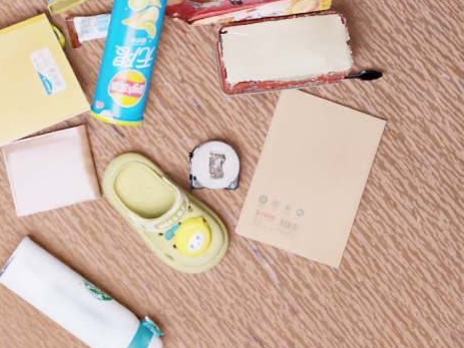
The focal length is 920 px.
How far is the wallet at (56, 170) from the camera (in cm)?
120.3
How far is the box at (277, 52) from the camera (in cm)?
118.7
